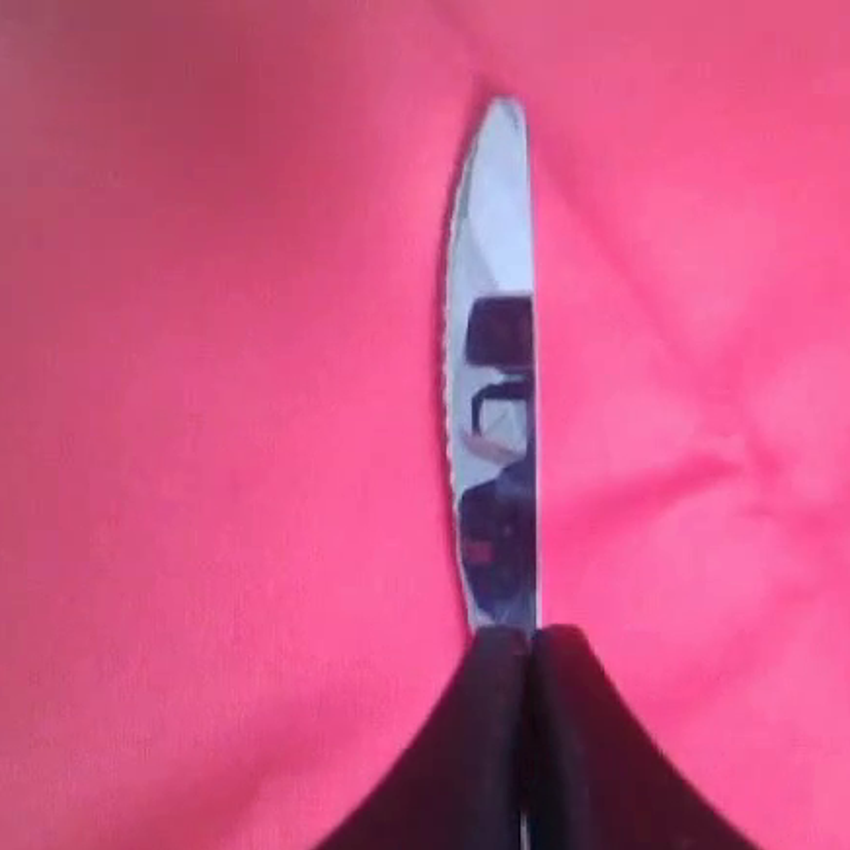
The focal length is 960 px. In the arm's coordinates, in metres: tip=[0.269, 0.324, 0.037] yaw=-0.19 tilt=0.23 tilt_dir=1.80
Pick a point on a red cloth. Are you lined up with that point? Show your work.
Red cloth: pixel (845, 342)
Where the gripper would land: (553, 582)
Gap right in the picture ≈ 0.048 m
Gap up in the picture ≈ 0.044 m
Picture right, in the arm's axes = (cos(yaw), sin(yaw)) = (cos(-0.19), sin(-0.19)) = (0.982, -0.189)
Picture up, in the arm's axes = (-sin(yaw), cos(yaw)) = (0.189, 0.982)
Move = gap right × picture right + gap up × picture up = 0.048 × (0.982, -0.189) + 0.044 × (0.189, 0.982) = (0.055, 0.034) m
Target = tip + move = (0.269, 0.324) + (0.055, 0.034) = (0.324, 0.358) m
Distance to move = √(0.055² + 0.034²) = 0.065 m
Lined up (within 0.02 m)? 0.065 ≥ 0.02, so no
